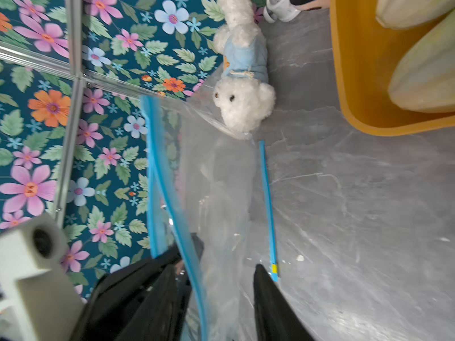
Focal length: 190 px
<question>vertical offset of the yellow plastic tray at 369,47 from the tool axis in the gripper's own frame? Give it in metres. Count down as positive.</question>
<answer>-0.107</answer>
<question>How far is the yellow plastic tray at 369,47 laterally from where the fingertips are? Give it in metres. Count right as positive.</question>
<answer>0.217</answer>
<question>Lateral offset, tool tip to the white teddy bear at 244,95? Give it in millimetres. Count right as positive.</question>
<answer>66</answer>
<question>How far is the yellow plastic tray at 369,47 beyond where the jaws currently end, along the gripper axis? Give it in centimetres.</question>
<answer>24.0</answer>
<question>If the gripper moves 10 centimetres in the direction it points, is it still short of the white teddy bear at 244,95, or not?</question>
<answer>yep</answer>
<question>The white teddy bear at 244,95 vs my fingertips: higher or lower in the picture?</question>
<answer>higher</answer>
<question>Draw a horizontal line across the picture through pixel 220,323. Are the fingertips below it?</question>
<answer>nope</answer>
